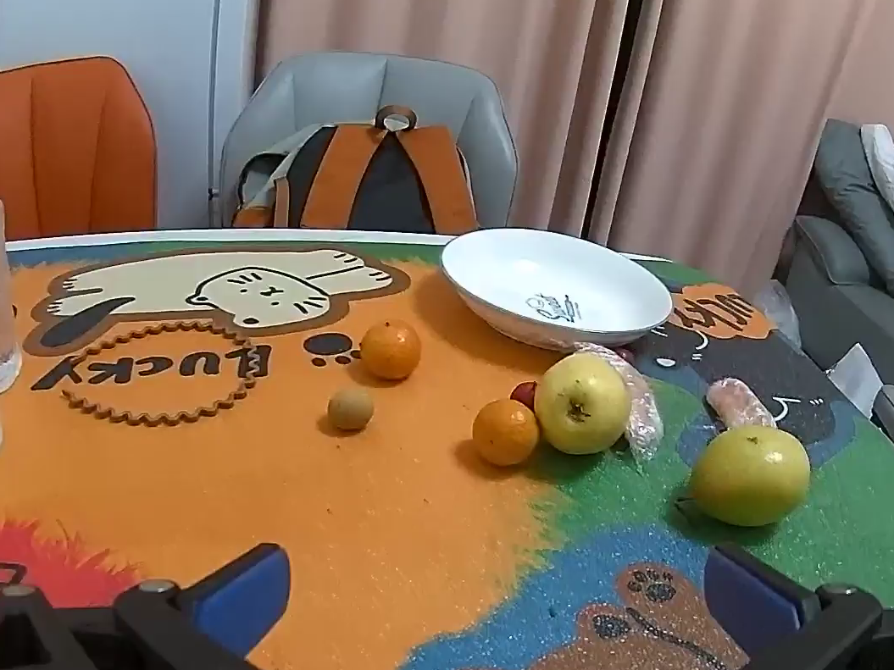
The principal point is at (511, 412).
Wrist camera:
Estimate the offset from the camera to the round yellow pear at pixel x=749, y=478 in millimeters, expressed along x right, y down, z forward.
Answer:
143, 46, 340
